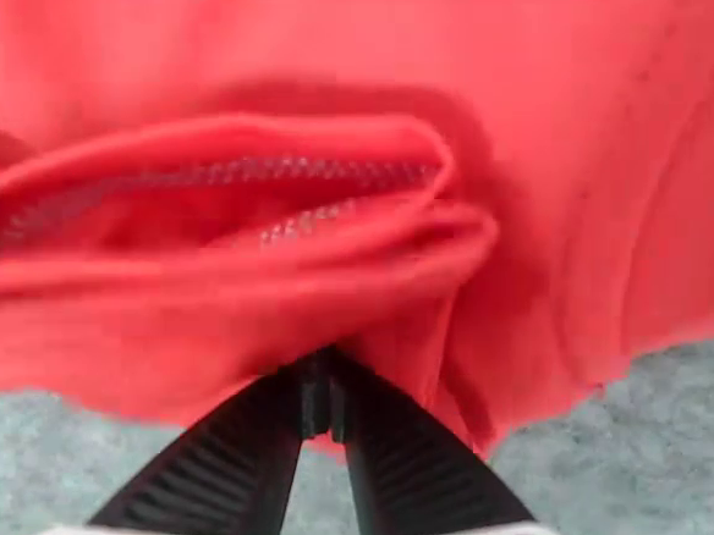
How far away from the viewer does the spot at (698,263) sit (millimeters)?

That's 109 millimeters.

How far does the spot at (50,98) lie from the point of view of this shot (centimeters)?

That's 10.7 centimeters.

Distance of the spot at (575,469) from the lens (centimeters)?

14.2 centimeters, roughly.

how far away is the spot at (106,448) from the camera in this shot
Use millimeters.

Roughly 149 millimeters.

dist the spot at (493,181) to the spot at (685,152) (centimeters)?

Best guess: 3.5 centimeters.

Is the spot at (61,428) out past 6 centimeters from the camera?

yes

